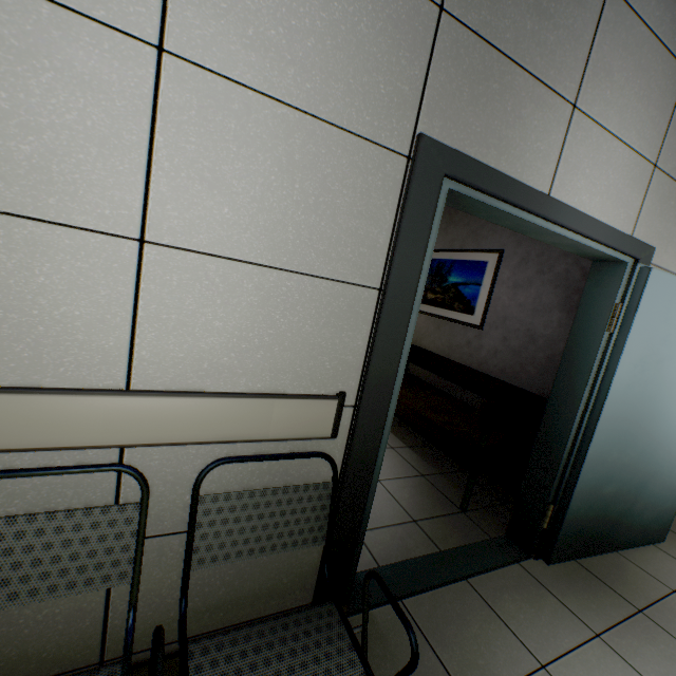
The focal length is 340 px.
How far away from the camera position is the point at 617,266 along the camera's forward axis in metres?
2.06

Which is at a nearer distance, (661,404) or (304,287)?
(304,287)

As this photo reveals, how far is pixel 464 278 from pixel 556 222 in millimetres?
2550

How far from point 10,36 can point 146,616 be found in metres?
1.75

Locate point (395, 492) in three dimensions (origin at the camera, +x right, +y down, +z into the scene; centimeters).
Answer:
(48, 129, 282)

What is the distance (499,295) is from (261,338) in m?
3.26

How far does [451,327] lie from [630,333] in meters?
2.24

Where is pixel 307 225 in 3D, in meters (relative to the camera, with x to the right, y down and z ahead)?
(-0.10, -0.38, 1.14)

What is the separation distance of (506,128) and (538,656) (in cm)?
250

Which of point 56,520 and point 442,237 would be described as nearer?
point 56,520

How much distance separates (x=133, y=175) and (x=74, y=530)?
1.01 m

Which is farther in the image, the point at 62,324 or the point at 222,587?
the point at 222,587

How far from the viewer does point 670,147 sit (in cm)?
193

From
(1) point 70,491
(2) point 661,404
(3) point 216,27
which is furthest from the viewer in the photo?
(2) point 661,404

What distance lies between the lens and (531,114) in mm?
1444

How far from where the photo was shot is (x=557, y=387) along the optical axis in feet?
7.56

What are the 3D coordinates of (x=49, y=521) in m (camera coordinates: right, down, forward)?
(-0.81, 0.51, 0.94)

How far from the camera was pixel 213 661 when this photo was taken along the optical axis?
994mm

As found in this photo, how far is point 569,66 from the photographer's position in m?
1.47

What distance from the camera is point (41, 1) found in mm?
763

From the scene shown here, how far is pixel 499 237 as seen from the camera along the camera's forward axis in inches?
148

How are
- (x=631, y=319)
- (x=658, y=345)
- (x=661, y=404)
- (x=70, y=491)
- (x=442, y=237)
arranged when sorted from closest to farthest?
(x=70, y=491) → (x=631, y=319) → (x=658, y=345) → (x=661, y=404) → (x=442, y=237)

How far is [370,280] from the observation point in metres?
1.30
